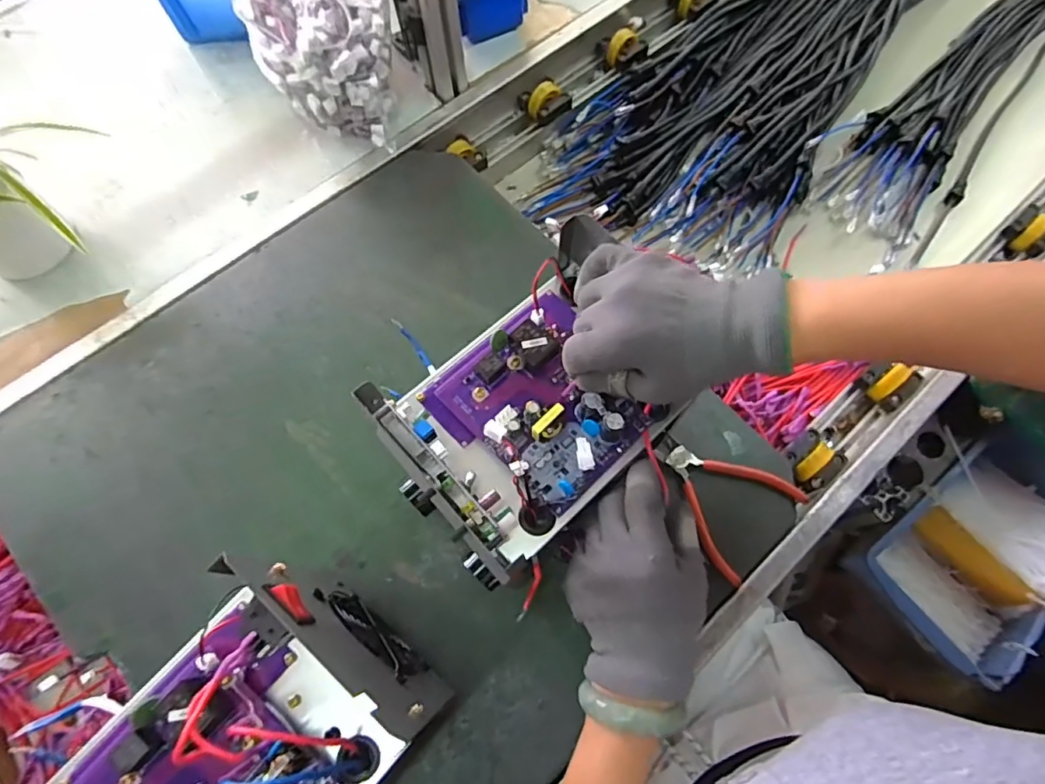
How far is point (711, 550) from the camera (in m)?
0.52
